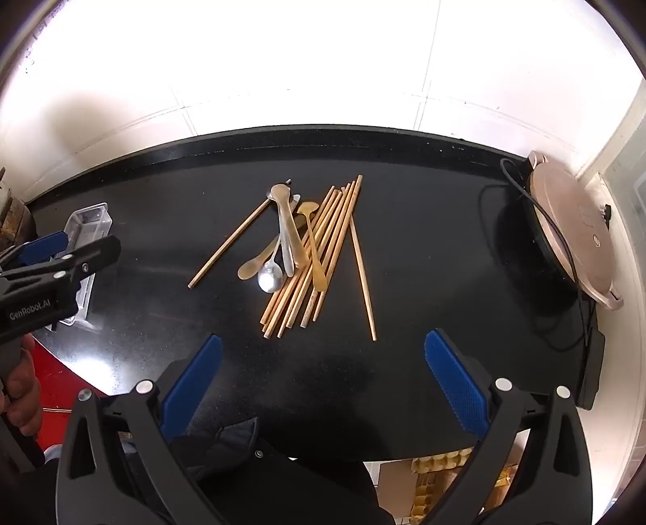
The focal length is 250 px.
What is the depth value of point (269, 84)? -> 35 centimetres.
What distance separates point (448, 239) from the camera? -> 37 centimetres.
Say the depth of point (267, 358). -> 31 centimetres.
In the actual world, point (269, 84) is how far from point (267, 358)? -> 46 centimetres.
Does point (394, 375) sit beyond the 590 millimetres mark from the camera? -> No.
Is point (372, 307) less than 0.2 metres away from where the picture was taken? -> No.
